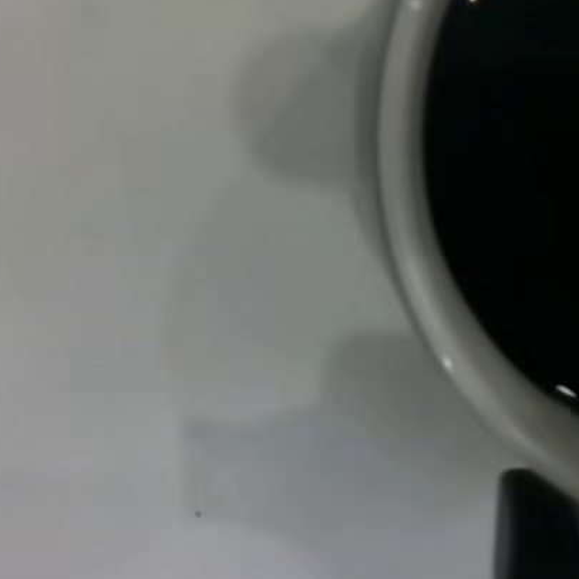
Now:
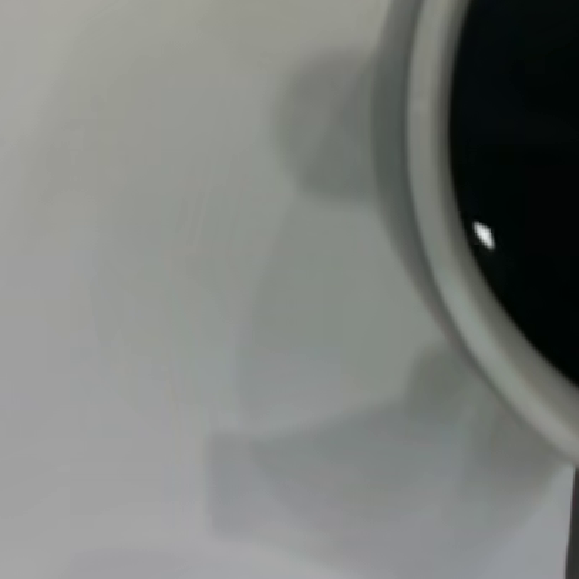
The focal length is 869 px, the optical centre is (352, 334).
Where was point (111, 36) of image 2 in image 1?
out of view
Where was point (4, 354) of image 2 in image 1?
out of view
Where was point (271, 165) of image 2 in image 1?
out of view
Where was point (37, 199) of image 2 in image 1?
out of view
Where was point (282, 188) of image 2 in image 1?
out of view
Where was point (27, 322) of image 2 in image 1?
out of view
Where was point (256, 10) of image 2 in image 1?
out of view
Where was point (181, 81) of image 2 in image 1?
out of view
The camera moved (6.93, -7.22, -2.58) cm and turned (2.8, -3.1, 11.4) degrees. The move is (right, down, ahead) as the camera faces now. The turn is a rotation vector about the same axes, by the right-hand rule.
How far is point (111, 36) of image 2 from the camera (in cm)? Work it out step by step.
In image 1: out of view, so can't triangulate
Estimated depth: about 18.8 cm
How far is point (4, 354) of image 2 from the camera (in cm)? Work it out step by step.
In image 1: out of view, so can't triangulate
Estimated depth: about 20.6 cm
